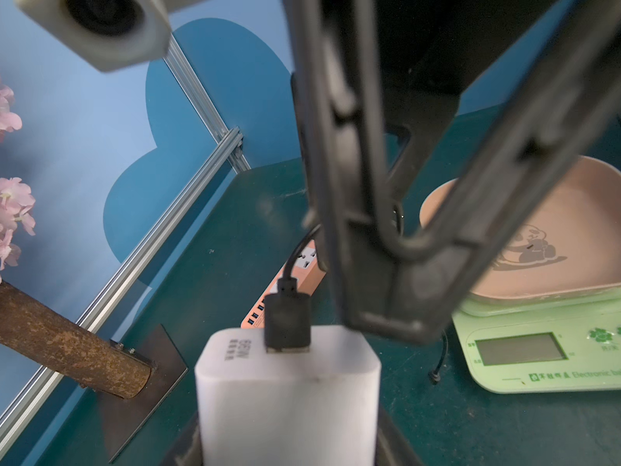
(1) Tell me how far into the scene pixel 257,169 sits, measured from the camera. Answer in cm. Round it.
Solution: 68 cm.
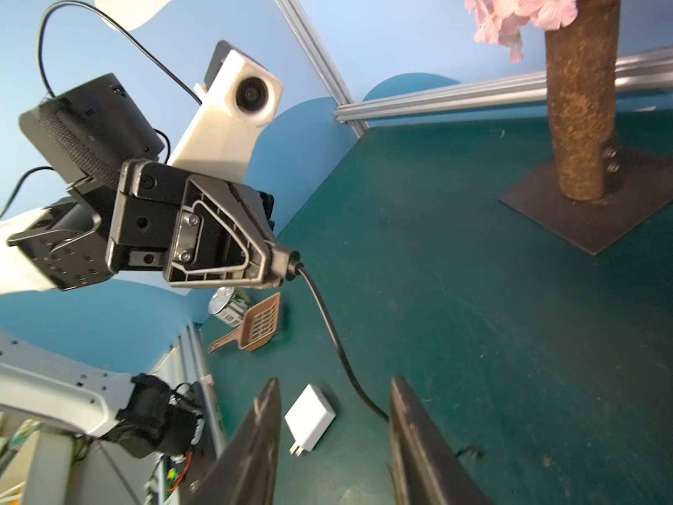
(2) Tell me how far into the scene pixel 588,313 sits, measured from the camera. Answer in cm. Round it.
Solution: 30 cm.
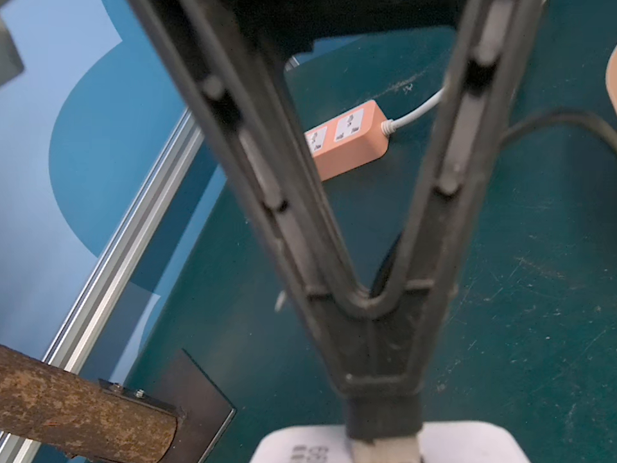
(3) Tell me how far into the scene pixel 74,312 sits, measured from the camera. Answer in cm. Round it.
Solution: 50 cm.
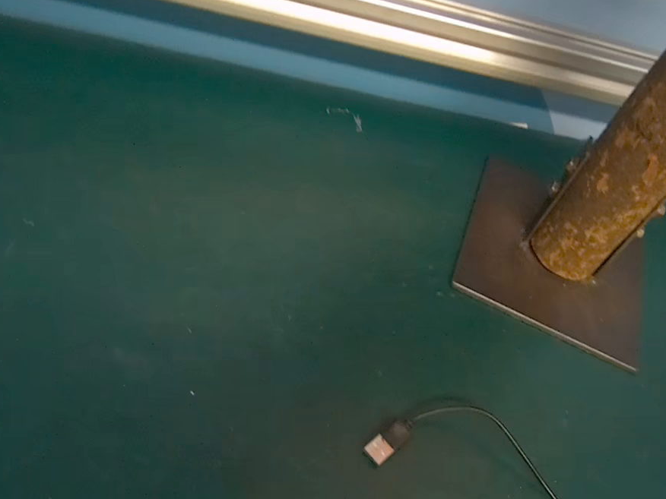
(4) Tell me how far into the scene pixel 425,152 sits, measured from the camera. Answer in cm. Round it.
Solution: 41 cm.
